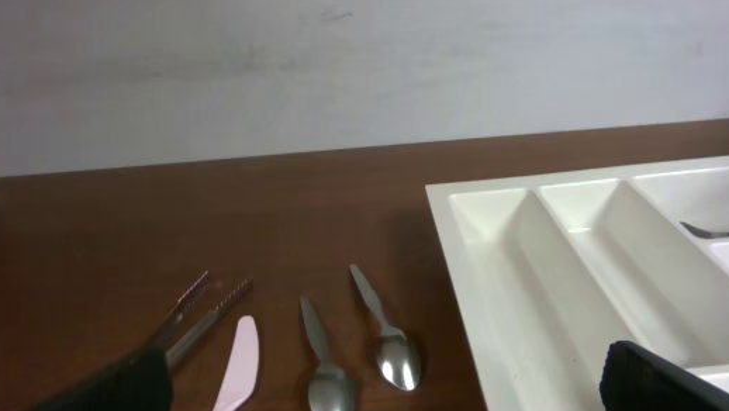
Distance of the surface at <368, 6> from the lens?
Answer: approximately 539mm
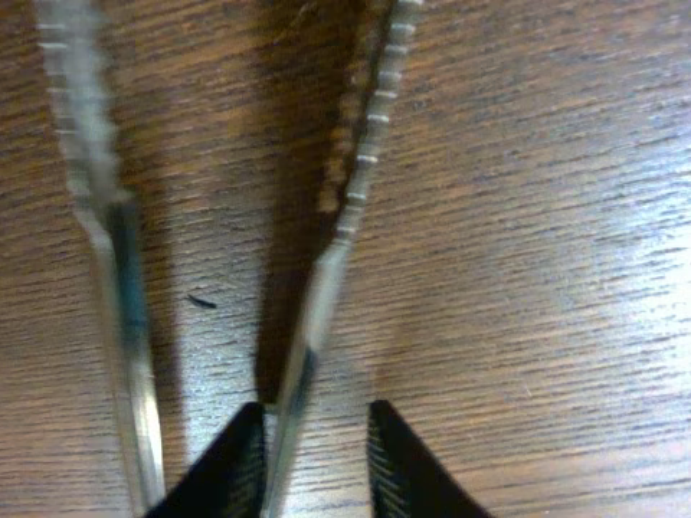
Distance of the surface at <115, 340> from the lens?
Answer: approximately 91mm
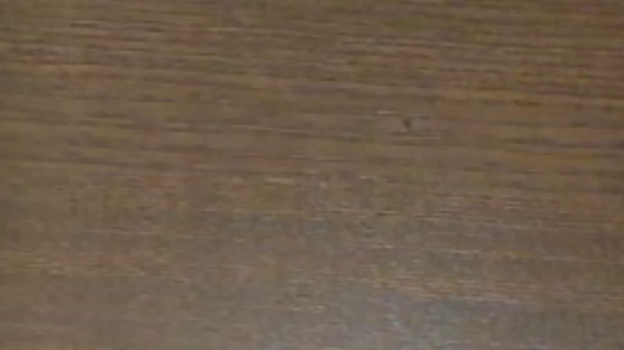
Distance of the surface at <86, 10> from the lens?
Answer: approximately 242mm
